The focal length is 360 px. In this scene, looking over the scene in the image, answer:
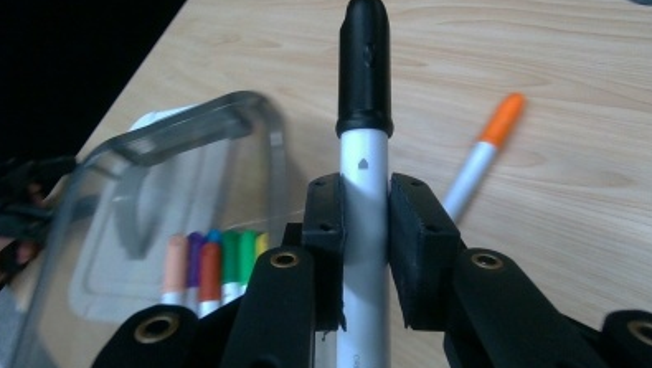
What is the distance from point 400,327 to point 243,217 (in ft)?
0.56

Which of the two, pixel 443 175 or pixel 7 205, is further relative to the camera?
pixel 7 205

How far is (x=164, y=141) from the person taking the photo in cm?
23.9

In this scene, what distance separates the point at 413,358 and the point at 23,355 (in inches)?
8.91

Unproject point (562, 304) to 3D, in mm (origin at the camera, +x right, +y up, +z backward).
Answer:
(140, -72, -209)

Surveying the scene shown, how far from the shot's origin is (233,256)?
294 millimetres

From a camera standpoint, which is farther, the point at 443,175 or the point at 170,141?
the point at 443,175

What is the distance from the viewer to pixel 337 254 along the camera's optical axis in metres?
0.08

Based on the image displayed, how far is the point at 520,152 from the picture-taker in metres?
0.26

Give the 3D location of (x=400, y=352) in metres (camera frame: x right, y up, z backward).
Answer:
(0.049, -0.111, -0.234)

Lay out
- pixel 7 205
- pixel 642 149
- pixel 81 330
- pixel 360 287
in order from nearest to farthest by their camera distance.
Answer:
pixel 360 287 → pixel 642 149 → pixel 81 330 → pixel 7 205

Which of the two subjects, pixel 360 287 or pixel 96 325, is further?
pixel 96 325

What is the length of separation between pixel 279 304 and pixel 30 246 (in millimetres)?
505

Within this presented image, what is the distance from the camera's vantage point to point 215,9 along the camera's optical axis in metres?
0.51

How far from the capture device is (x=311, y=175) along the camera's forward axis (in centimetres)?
32.2

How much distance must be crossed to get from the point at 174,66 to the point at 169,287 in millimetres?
335

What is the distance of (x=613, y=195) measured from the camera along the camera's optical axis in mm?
221

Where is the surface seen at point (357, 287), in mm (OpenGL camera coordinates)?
(8, -27, -94)

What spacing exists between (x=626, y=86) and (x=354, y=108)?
243 millimetres

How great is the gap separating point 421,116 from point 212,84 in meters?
0.27

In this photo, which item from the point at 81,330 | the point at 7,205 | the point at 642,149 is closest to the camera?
the point at 642,149

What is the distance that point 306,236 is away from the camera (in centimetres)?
7.8

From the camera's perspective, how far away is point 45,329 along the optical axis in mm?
210
